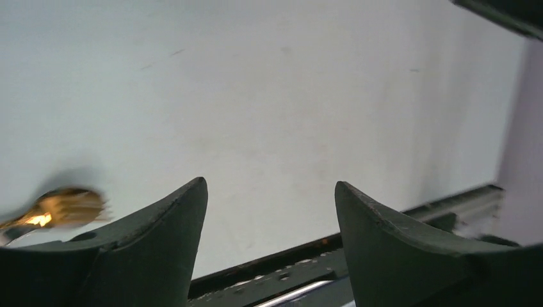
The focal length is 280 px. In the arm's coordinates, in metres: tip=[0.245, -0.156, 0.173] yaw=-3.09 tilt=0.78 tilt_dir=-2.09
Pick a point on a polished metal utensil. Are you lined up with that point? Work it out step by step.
Polished metal utensil: at (68, 207)
Where the gripper would land, going straight down: (197, 137)
Offset right in the image ≈ -0.121 m
Offset up in the image ≈ -0.050 m
Image right, in the arm's axes = (cos(yaw), sin(yaw)) = (cos(-3.09), sin(-3.09)) = (-0.999, -0.052)
Image up, in the arm's axes = (-sin(yaw), cos(yaw)) = (0.052, -0.999)
Move = offset right × image right + offset up × image up = -0.121 × (-0.999, -0.052) + (-0.050) × (0.052, -0.999) = (0.118, 0.056) m
Goal = tip + move = (0.245, -0.156) + (0.118, 0.056) = (0.363, -0.100) m
Distance to move = √(0.118² + 0.056²) = 0.131 m
Lined up (within 0.02 m)? 0.131 ≥ 0.02, so no
